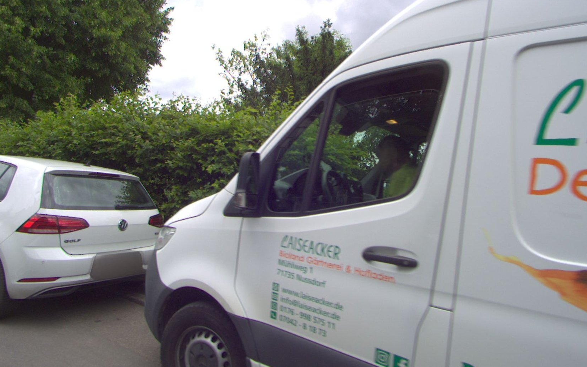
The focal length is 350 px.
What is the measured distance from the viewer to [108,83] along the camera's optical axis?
47.6 feet

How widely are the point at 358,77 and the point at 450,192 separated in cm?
71

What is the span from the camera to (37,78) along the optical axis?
11.1m

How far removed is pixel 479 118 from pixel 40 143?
23.5 ft

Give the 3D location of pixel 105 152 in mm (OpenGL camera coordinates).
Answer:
(-2897, 451, -5378)

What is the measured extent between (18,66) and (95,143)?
707 centimetres

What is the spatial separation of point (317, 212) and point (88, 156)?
5664 millimetres

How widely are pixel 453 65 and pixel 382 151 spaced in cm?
79

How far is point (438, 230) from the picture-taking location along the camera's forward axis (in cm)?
140

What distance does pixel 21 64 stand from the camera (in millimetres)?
10123

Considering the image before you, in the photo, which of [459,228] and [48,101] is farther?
[48,101]

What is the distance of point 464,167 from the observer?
1.32 meters

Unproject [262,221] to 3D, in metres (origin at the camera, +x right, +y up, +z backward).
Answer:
(-0.17, -0.20, -1.95)

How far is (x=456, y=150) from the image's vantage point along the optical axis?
140 centimetres

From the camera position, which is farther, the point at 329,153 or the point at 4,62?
the point at 4,62

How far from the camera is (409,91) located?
2209mm

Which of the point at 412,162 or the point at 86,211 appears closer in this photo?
the point at 412,162

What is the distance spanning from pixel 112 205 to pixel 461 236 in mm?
3319

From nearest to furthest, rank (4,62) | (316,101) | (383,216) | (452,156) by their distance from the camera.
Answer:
(452,156), (383,216), (316,101), (4,62)

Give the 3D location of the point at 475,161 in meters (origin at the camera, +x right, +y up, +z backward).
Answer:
(0.68, 0.08, -1.33)

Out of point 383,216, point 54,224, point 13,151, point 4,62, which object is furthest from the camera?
point 4,62

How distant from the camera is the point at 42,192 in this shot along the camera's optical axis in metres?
3.18

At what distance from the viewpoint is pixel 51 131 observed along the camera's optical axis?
629cm
